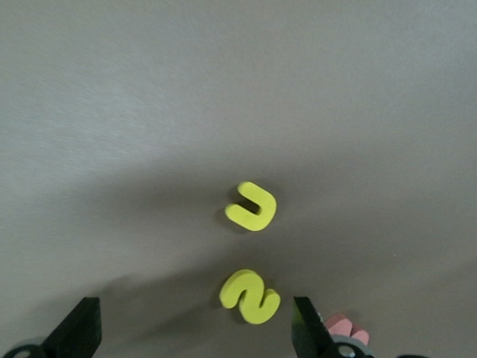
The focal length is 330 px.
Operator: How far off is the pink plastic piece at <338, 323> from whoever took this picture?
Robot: 19.5cm
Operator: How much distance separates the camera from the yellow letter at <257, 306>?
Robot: 18.5cm
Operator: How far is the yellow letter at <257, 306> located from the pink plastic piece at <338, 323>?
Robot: 5.3cm
